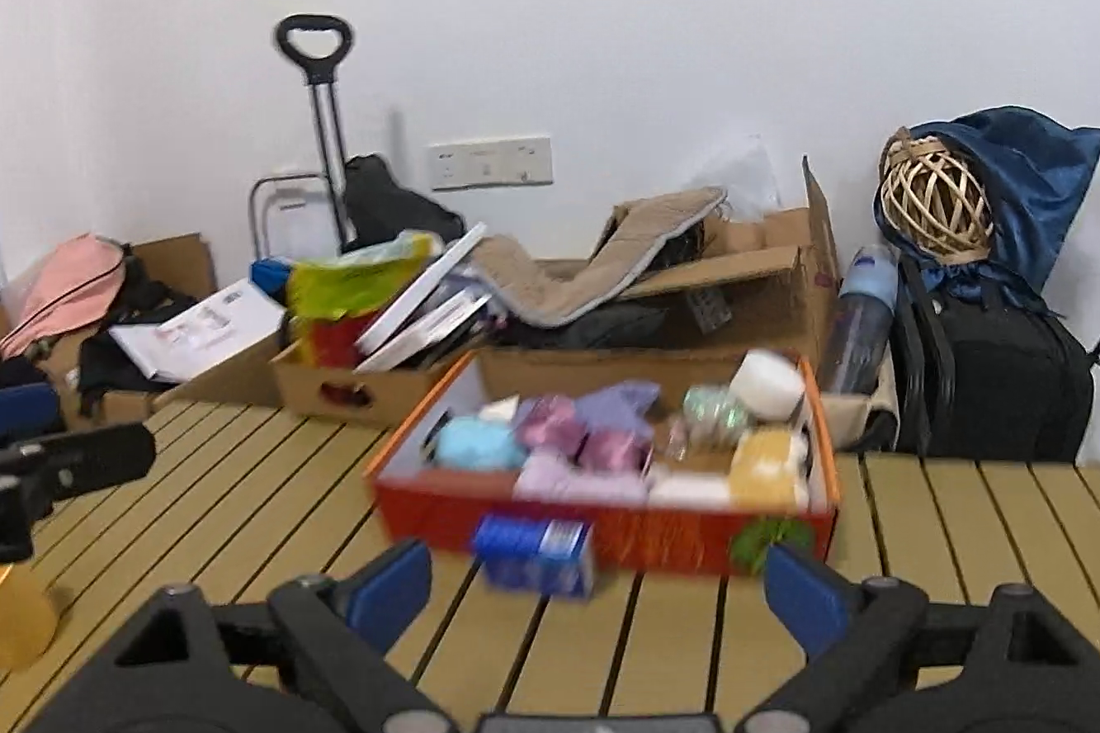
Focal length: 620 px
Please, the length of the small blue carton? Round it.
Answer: 3 inches
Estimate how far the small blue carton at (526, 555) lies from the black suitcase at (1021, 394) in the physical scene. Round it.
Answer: 24 inches
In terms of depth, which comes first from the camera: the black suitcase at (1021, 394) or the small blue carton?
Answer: The small blue carton
